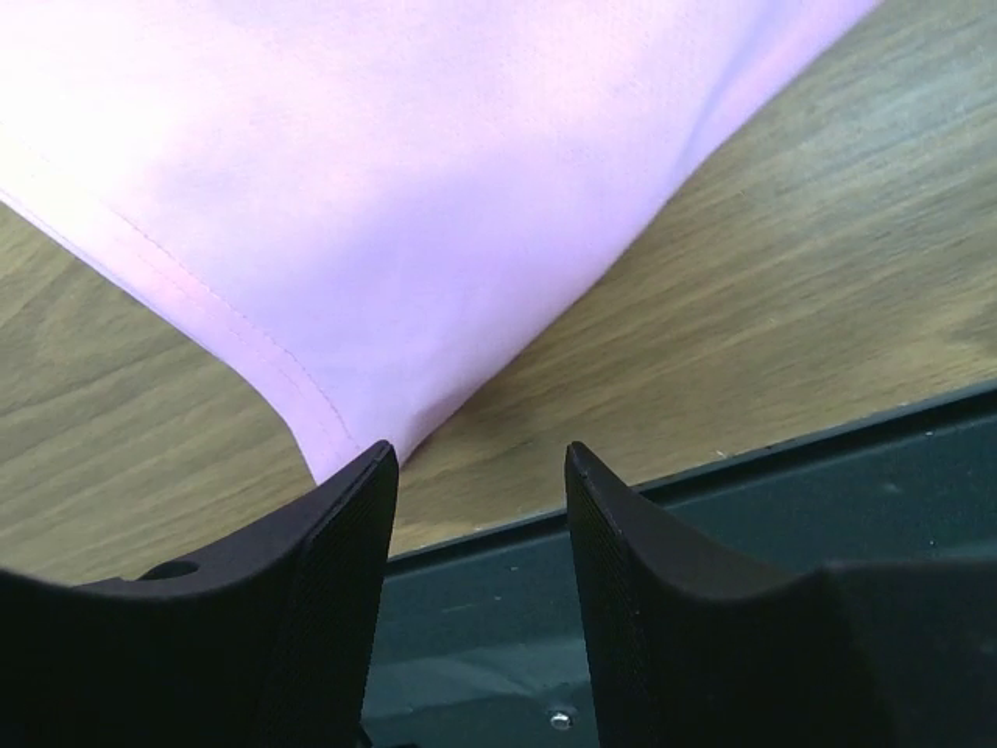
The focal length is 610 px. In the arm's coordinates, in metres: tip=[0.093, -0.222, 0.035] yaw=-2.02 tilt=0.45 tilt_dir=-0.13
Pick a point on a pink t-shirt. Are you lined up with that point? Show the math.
Pink t-shirt: at (362, 194)
Going straight down, the gripper lands at: (494, 408)
Offset right in the picture ≈ -0.031 m
Offset up in the picture ≈ 0.058 m
Picture right, in the arm's axes = (cos(yaw), sin(yaw)) = (cos(-2.02), sin(-2.02)) = (-0.434, -0.901)
Picture up, in the arm's axes = (-sin(yaw), cos(yaw)) = (0.901, -0.434)
Move = offset right * picture right + offset up * picture up = -0.031 * (-0.434, -0.901) + 0.058 * (0.901, -0.434) = (0.066, 0.003) m
Target = tip + move = (0.093, -0.222) + (0.066, 0.003) = (0.159, -0.219) m
Length of the move = sqrt(0.066^2 + 0.003^2) = 0.066 m
Lined up (within 0.02 m)? 0.066 >= 0.02, so no
